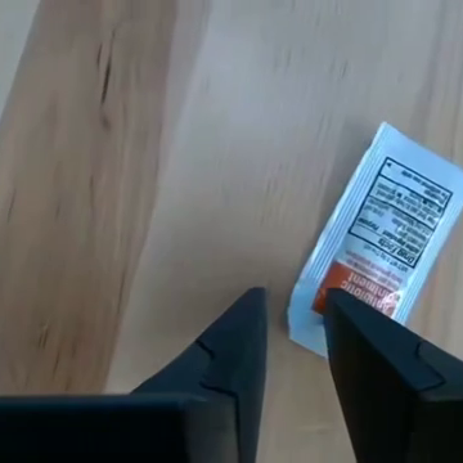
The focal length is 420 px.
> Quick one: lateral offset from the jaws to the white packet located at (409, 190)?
0.031 metres to the right to line up with the white packet located at (409, 190).
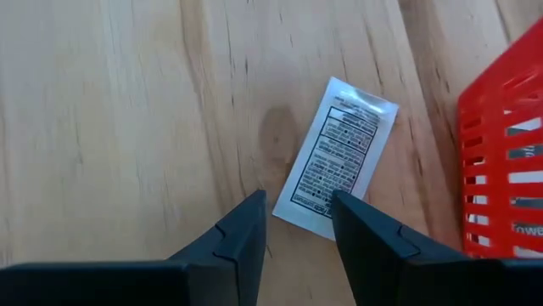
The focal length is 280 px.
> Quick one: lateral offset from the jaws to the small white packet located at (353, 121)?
0.024 metres to the right to line up with the small white packet located at (353, 121).
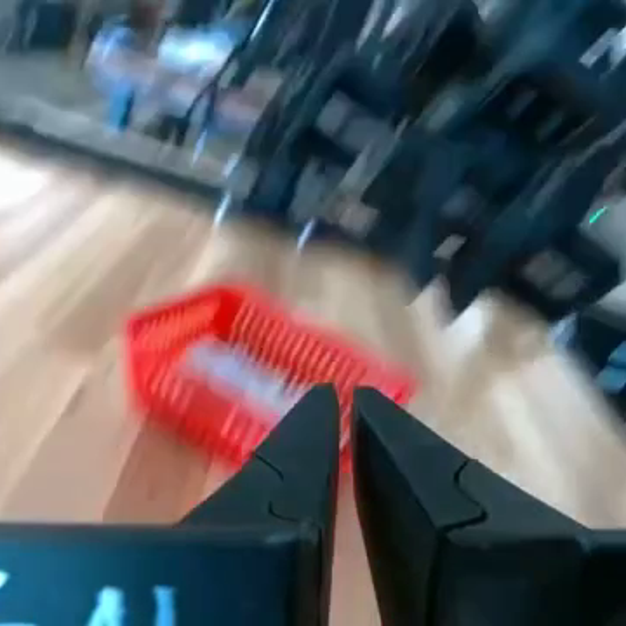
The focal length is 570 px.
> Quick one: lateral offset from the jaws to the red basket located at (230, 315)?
0.062 metres to the left to line up with the red basket located at (230, 315).
